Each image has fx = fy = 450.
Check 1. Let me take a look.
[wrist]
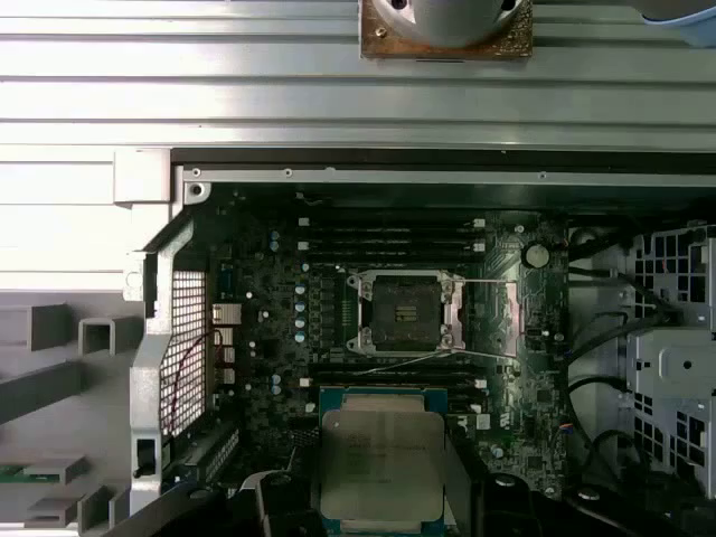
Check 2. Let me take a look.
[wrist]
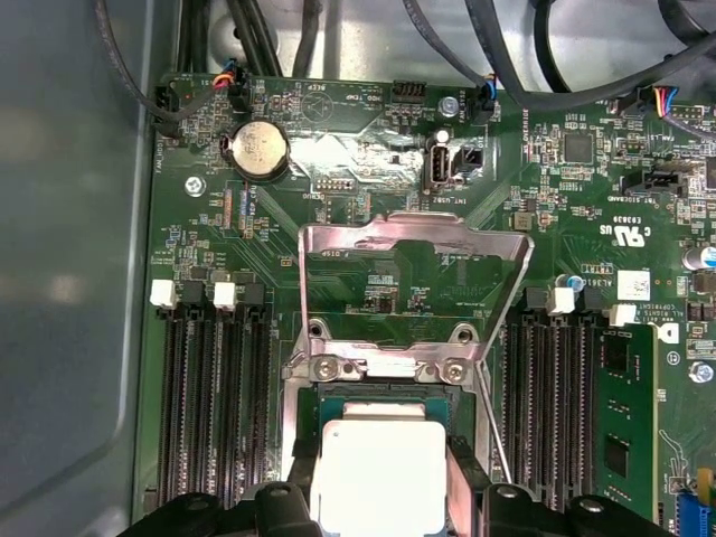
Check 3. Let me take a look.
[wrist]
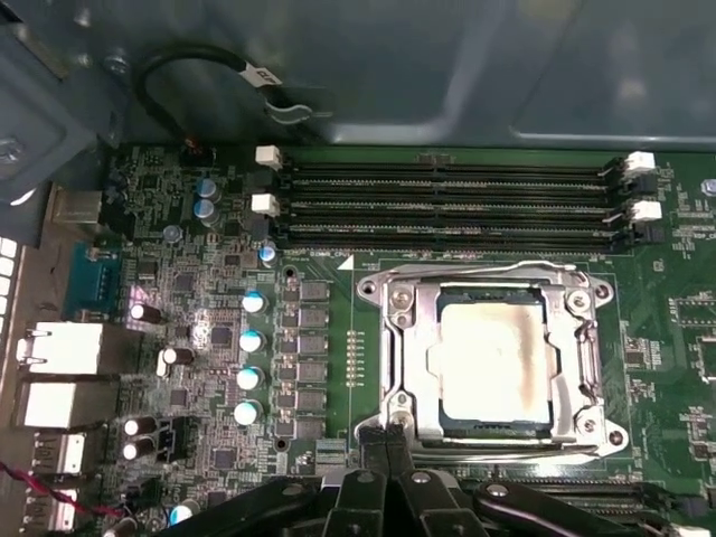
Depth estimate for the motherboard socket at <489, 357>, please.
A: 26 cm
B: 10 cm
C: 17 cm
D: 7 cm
C
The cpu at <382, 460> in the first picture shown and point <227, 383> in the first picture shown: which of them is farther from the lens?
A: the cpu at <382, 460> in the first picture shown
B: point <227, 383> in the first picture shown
B
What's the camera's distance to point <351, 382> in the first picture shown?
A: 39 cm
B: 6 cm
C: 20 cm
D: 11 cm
A
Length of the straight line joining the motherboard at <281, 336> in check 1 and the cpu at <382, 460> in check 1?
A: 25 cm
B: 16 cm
A
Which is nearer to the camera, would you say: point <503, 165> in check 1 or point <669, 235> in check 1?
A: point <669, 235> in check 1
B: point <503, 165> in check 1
B
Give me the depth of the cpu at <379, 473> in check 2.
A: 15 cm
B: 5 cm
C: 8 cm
A
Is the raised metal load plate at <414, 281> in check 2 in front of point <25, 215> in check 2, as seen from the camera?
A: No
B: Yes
A
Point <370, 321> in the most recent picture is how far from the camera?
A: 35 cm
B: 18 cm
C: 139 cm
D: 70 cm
B
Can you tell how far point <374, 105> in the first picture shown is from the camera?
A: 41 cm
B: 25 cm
A
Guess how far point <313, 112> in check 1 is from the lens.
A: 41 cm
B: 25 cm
A
